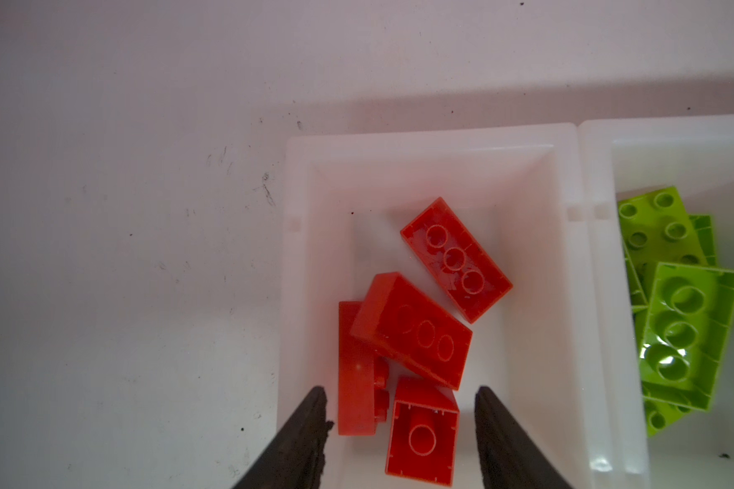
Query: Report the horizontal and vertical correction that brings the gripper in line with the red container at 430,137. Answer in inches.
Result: 0.5 in right, 2.9 in up.
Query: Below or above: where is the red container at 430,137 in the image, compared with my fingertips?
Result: Above.
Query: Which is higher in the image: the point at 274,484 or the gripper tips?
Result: The gripper tips.
